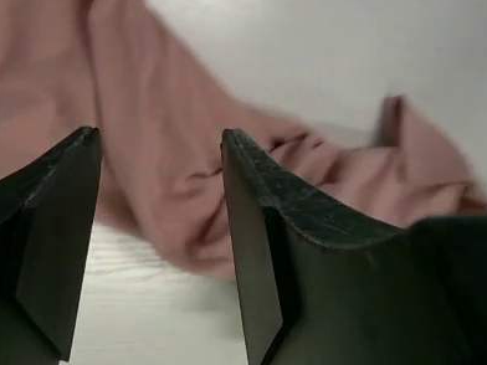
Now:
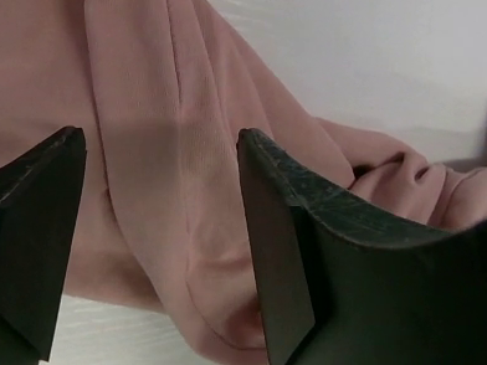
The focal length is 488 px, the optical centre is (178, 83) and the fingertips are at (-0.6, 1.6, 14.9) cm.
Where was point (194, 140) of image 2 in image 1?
[152, 101]
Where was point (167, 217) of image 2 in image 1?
[138, 157]
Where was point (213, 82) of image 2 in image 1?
[164, 68]
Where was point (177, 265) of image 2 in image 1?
[144, 193]
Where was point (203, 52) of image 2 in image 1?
[157, 49]
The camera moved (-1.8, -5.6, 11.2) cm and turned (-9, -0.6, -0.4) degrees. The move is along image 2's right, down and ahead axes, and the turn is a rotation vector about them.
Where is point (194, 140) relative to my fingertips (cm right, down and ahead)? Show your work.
Same point in image 1: (152, 101)
Lens distortion: small
Without the rotation = (152, 101) rotated by (9, 0.6, 0.4) degrees = (157, 24)
Shift in y = 24 - 140 = -116 px
Pixels from centre = 24 - 83 = -59 px
Depth = (focal length * move down - pixels from centre * move ahead) / shift = (488 * (-5.6) - (-59) * 11.2) / (-116) = (-2732.8 - (-660.8)) / (-116) = -2072 / (-116) = 17.9 cm
Right of the camera = (x - centre x) * depth / focal length = (194 - 178) * 17.9 / 488 = 0.6 cm
Down from the camera = (y - centre y) * depth / focal length = (140 - 83) * 17.9 / 488 = 2.1 cm
From the fingertips = (right, down, depth) - fingertips = (0.6, 2.1, 17.9) - (-0.6, 1.6, 14.9) = (1.2, 0.5, 3.0) cm
Would the fingertips close on that exact spot? no
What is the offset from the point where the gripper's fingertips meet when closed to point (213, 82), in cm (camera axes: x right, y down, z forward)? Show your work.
Same point in image 1: (164, 68)
Lens distortion: small
Without the rotation = (164, 68) rotated by (9, 0.6, 0.4) degrees = (169, -10)
Shift in y = -10 - 82 = -92 px
Pixels from centre = -10 - 83 = -93 px
Depth = (focal length * move down - pixels from centre * move ahead) / shift = (488 * (-5.6) - (-93) * 11.2) / (-92) = (-2732.8 - (-1041.6)) / (-92) = -1691.2 / (-92) = 18.4 cm
Right of the camera = (x - centre x) * depth / focal length = (213 - 178) * 18.4 / 488 = 1.3 cm
Down from the camera = (y - centre y) * depth / focal length = (82 - 83) * 18.4 / 488 = 0.0 cm
From the fingertips = (right, down, depth) - fingertips = (1.3, 0.0, 18.4) - (-0.6, 1.6, 14.9) = (1.9, -1.6, 3.5) cm
Would the fingertips close on that exact spot? no
